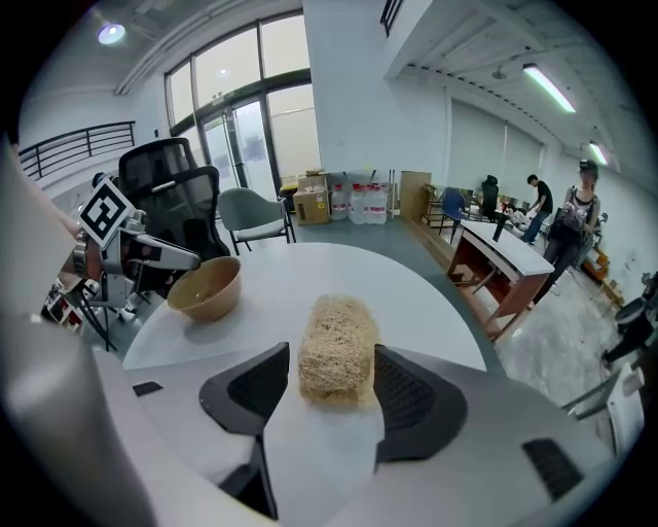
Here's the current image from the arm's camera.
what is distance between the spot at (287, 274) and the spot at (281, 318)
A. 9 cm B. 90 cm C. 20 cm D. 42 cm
A
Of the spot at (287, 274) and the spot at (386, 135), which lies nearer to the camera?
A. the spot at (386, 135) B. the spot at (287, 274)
B
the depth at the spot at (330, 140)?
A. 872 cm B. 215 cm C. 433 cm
B
